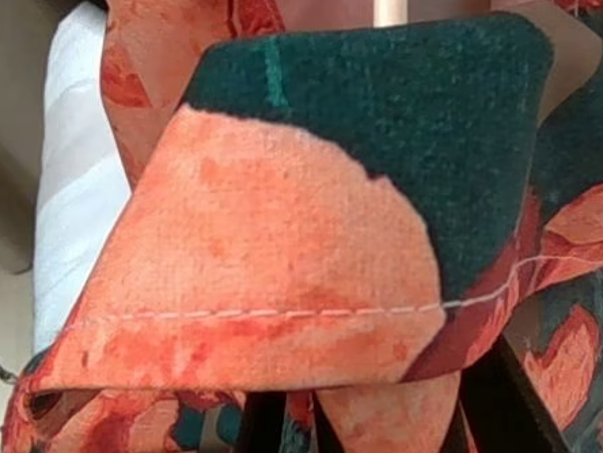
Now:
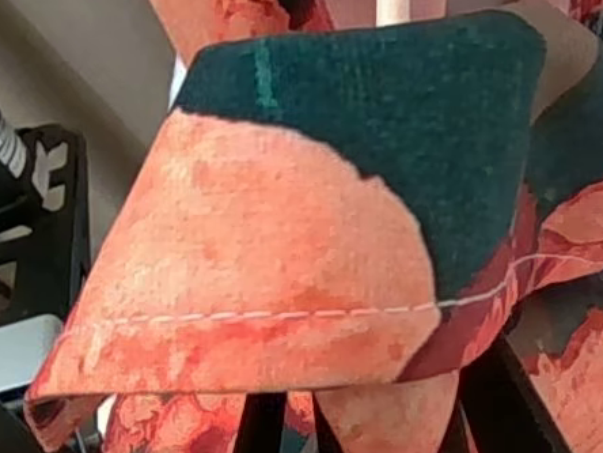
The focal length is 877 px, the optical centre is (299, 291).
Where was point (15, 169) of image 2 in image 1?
out of view
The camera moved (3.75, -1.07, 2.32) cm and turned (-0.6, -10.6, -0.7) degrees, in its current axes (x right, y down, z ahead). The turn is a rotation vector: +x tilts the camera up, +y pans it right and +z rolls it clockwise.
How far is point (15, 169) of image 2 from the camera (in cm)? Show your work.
In image 1: out of view, so can't triangulate
Estimated depth ≈ 66.0 cm
